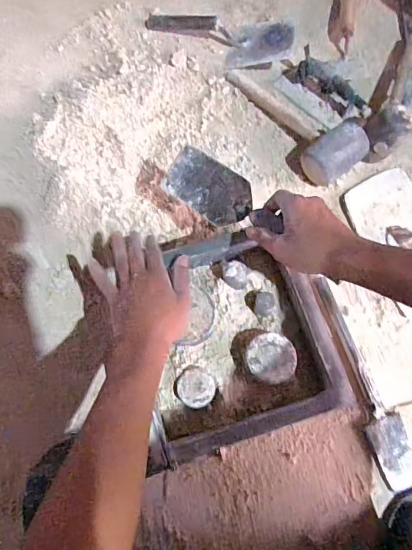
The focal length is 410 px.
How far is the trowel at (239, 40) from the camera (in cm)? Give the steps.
Edge pixels: (145, 26), (294, 34)
True size ≈ 28.1 cm
Apparent size = √((294 - 145)² + (34 - 26)²) = 149 px
Depth = focal length × true size / apparent size = 410 × 28.1 / 149 = 77.3 cm
